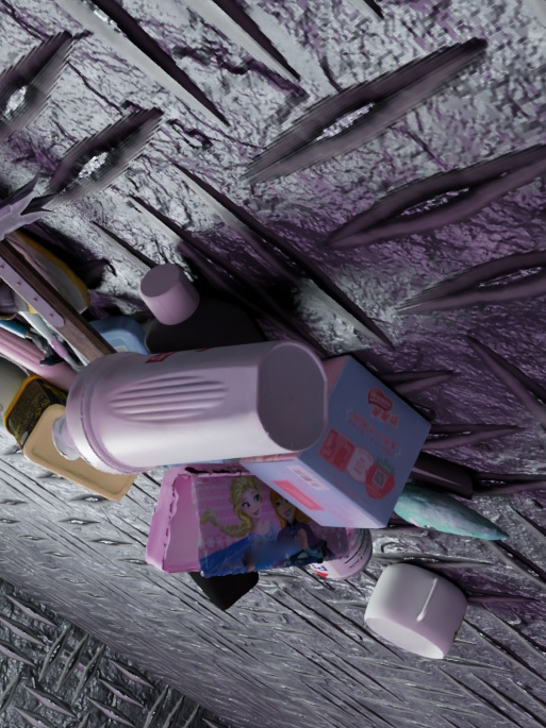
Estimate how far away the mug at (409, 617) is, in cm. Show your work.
Endpoints: (372, 590), (459, 629)
True span ≈ 9.9 cm
Span in pixels = √((459 − 372)² + (629 − 590)²) = 95 px
Focal length ≈ 980 px
Depth = focal length × true span ÷ span in pixels = 980 × 9.9 ÷ 95 = 102.1 cm
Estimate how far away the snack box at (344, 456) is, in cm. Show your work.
Endpoints: (396, 393), (299, 509)
True span ≈ 11.5 cm
Span in pixels = √((396 − 299)² + (509 − 393)²) = 151 px
Depth = focal length × true span ÷ span in pixels = 980 × 11.5 ÷ 151 = 74.6 cm
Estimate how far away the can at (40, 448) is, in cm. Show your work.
Endpoints: (22, 382), (121, 499)
True span ≈ 16.1 cm
Span in pixels = √((121 − 22)² + (499 − 382)²) = 153 px
Depth = focal length × true span ÷ span in pixels = 980 × 16.1 ÷ 153 = 103.1 cm
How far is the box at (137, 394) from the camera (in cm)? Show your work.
Endpoints: (65, 409), (243, 410)
True span ≈ 16.8 cm
Span in pixels = √((243 − 65)² + (410 − 409)²) = 178 px
Depth = focal length × true span ÷ span in pixels = 980 × 16.8 ÷ 178 = 92.5 cm
